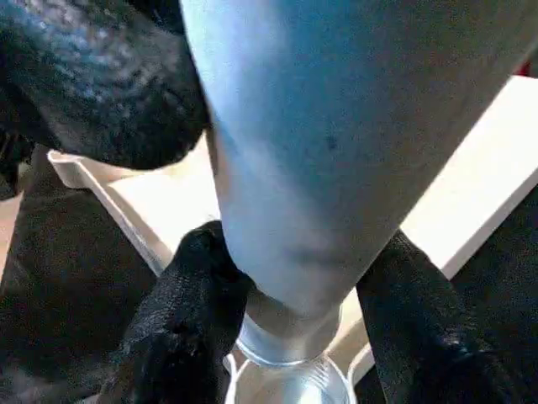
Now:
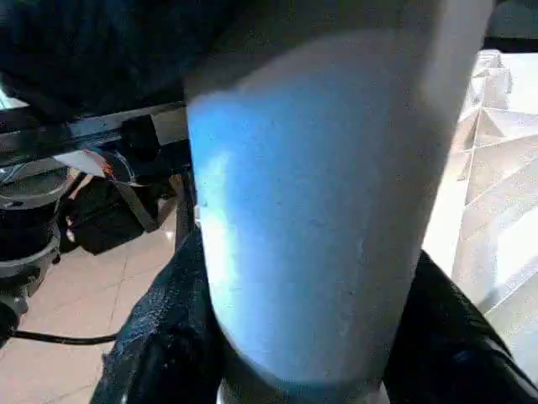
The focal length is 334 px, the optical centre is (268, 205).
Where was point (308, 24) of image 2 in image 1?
out of view
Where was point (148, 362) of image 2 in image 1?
on the gripper
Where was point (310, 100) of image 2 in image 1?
out of view
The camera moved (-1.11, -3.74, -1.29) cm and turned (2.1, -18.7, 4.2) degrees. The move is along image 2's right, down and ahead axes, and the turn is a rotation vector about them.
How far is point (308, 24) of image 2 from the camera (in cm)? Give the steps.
In image 1: out of view, so can't triangulate
Depth ≈ 3.9 cm
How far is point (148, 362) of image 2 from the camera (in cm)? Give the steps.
In image 1: it moves with the camera, so can't triangulate
Depth ≈ 5.7 cm
